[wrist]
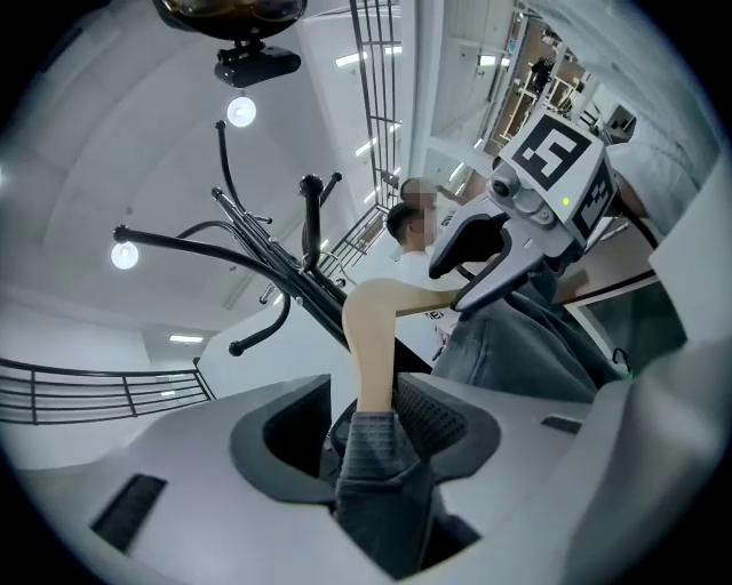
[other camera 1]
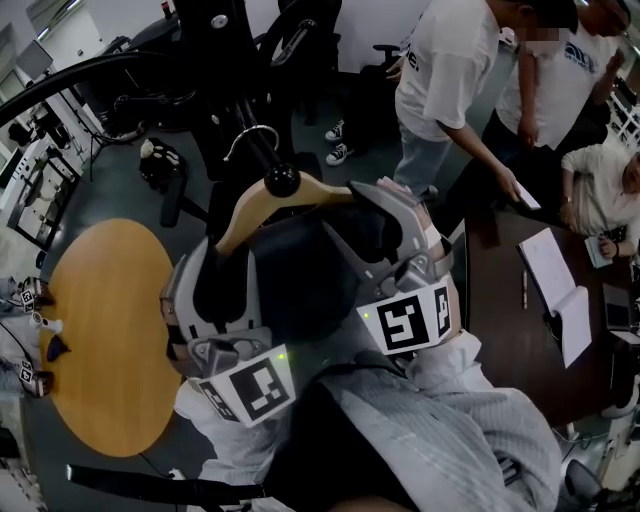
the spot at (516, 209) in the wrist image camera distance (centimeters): 12
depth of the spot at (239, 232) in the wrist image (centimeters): 25
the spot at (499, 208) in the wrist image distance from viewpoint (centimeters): 13
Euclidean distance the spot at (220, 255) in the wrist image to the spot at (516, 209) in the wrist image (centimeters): 32
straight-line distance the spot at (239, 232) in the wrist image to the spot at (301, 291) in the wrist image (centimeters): 18
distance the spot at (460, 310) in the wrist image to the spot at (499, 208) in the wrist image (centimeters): 11
